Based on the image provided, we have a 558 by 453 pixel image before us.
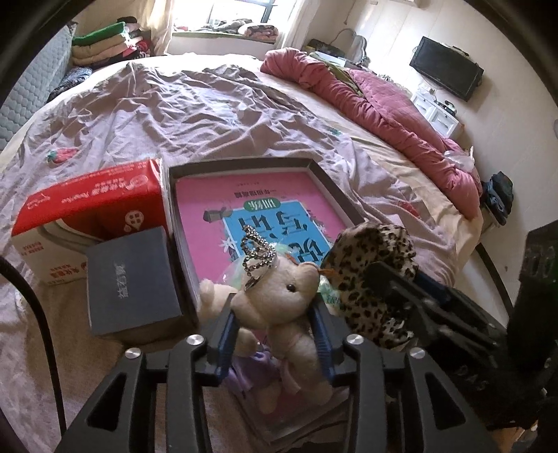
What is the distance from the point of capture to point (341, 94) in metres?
0.697

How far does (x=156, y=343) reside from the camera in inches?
5.93

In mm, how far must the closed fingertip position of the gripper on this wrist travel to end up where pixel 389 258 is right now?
86

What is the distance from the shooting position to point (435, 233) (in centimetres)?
34.4

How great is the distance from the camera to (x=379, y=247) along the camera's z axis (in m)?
0.139

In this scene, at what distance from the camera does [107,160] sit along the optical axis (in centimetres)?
23.6

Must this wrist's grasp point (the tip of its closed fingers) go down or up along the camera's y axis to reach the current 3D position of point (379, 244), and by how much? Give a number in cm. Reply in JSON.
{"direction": "up", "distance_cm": 3.5}

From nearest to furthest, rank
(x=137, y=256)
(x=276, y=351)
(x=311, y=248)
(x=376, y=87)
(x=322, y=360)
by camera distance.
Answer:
(x=322, y=360) → (x=276, y=351) → (x=137, y=256) → (x=311, y=248) → (x=376, y=87)

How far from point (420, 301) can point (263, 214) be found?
7.82 inches

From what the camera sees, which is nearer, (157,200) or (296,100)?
(157,200)

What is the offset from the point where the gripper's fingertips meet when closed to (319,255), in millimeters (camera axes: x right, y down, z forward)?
(49, -21, 114)

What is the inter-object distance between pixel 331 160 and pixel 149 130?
364mm

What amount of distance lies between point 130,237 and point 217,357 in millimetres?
121

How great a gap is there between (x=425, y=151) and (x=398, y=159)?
12.8 cm

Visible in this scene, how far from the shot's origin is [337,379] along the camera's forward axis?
0.206 ft

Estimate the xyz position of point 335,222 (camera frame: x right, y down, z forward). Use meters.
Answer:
(0.081, -0.030, 0.287)

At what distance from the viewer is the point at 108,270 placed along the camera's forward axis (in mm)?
119

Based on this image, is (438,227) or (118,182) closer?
(118,182)

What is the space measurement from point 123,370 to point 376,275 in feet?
0.458

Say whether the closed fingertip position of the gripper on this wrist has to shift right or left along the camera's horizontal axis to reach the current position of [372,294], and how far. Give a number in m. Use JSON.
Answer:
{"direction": "right", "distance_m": 0.066}

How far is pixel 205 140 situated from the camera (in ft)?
1.066

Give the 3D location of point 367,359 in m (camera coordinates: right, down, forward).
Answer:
(0.032, 0.041, 0.063)

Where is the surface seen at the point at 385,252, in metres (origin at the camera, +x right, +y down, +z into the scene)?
(0.078, 0.006, 0.140)

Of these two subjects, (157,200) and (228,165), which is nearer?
(157,200)

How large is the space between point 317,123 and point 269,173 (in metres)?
0.339

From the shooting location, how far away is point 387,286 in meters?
0.114

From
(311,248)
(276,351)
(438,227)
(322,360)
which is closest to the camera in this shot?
(322,360)
